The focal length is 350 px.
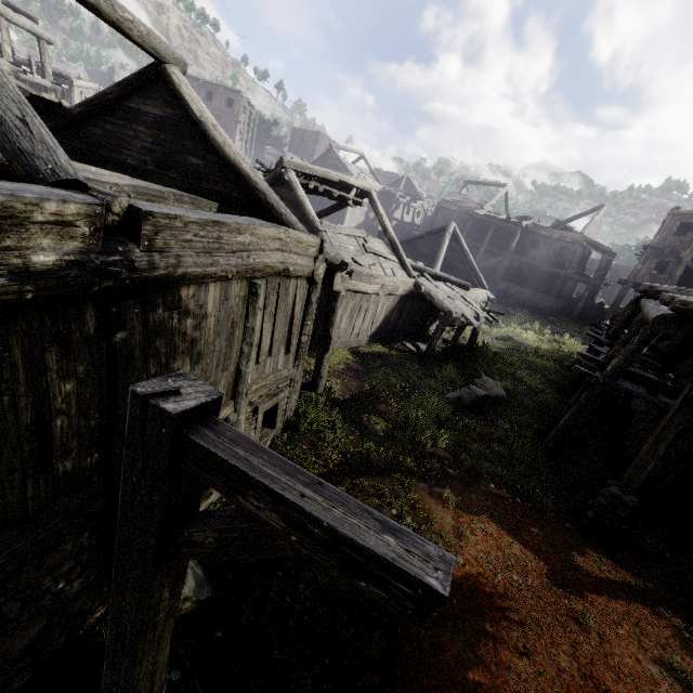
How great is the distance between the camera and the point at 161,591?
77.0 inches

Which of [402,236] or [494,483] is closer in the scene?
[494,483]

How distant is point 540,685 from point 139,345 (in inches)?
298

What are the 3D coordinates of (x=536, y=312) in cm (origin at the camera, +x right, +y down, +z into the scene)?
(1610, -289, 2936)

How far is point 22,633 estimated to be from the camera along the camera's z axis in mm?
3518

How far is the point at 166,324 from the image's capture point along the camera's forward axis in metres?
4.11

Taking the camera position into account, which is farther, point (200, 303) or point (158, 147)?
point (158, 147)

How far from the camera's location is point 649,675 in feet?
19.5

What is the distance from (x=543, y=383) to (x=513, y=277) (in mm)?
20025

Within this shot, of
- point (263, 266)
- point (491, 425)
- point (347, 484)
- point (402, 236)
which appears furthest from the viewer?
point (402, 236)

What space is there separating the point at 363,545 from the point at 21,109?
4474mm

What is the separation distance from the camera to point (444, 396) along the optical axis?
43.3 ft

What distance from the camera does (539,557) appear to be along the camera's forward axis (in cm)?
760

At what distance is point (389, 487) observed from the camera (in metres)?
8.20

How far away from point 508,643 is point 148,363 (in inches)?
279

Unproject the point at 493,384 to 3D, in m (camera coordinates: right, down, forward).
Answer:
(6.24, 1.64, 14.74)

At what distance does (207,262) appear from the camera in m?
4.32

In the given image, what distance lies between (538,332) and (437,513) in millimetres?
21250

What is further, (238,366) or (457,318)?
(457,318)

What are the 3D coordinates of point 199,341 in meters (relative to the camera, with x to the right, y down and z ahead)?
(-2.02, -0.07, 4.76)

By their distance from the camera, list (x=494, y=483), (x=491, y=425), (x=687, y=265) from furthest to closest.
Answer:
(x=687, y=265)
(x=491, y=425)
(x=494, y=483)

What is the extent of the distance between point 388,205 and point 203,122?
3901 centimetres

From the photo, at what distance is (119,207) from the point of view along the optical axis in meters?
3.33
